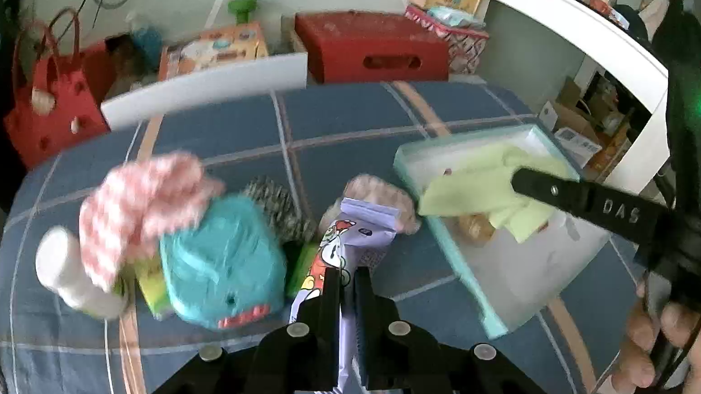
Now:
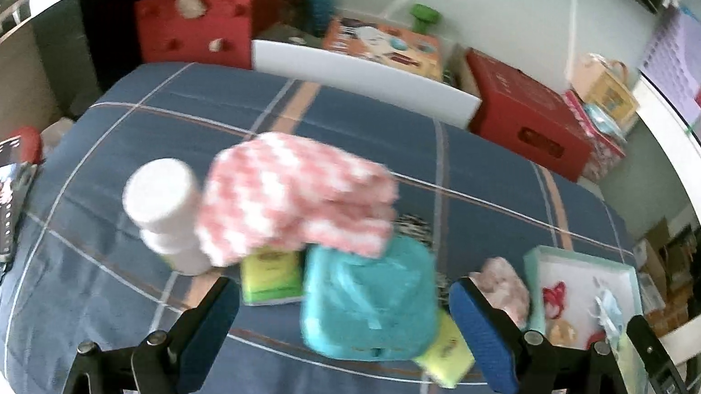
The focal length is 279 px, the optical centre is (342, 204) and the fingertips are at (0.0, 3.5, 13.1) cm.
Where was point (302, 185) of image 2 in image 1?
[128, 197]
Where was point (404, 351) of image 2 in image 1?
[254, 291]
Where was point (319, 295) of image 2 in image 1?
[170, 274]
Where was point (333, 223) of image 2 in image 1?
[160, 214]
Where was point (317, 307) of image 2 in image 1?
[172, 286]
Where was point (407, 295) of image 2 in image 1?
[233, 242]
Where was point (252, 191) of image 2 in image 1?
[103, 221]
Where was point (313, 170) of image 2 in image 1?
[133, 183]
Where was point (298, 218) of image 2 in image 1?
[138, 224]
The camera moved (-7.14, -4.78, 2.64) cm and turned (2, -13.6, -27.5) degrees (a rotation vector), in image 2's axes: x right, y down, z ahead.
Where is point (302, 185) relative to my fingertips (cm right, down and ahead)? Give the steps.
In image 1: (128, 197)
Lens distortion: too large to triangulate
Estimated depth ≈ 16.1 cm
Right of the camera = (x - centre x) * depth / focal length = (302 - 342) * 16.1 / 279 = -2.3 cm
Down from the camera = (y - centre y) * depth / focal length = (185 - 204) * 16.1 / 279 = -1.1 cm
Offset = (right, down, depth) - fingertips = (-2.3, -1.1, 16.1) - (0.0, 3.5, 13.1) = (-2.3, -4.6, 3.0) cm
Would closing now pinch that exact spot? no
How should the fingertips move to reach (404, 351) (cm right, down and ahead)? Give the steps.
In image 1: (254, 291)
Lens distortion: too large to triangulate
Estimated depth ≈ 14.1 cm
Right of the camera ≈ 3.5 cm
Down from the camera ≈ 8.4 cm
Offset = (right, down, depth) - fingertips = (3.5, 8.4, 14.1) - (0.0, 3.5, 13.1) = (3.5, 4.9, 1.0) cm
Would closing now pinch that exact spot? no
